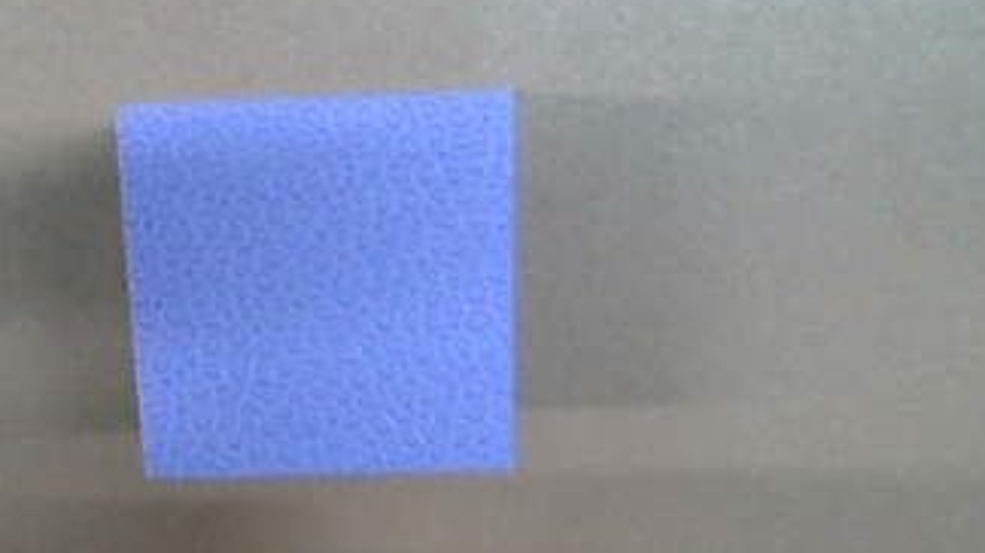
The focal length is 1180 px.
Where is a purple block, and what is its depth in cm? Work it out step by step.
Pixel: (320, 241)
Edges: (133, 293), (512, 278)
Apparent span = √((512 − 133)² + (293 − 278)²) = 379 px
True span ≈ 6.0 cm
Distance = focal length × true span / apparent span = 1180 × 6.0 / 379 = 18.7 cm
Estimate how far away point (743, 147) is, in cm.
23.5
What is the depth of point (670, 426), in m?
0.25
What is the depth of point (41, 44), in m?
0.24
